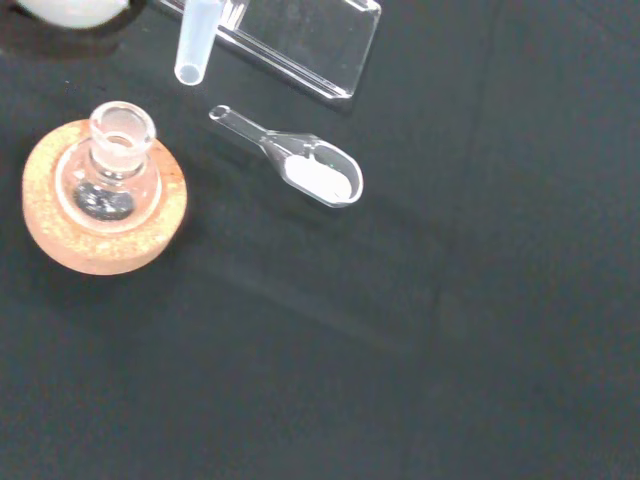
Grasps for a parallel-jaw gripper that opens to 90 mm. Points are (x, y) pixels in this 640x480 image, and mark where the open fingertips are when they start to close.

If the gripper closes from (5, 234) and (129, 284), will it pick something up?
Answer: No

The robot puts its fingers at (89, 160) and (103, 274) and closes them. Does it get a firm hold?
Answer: No

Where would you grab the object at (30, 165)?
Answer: [[56, 111], [185, 174]]

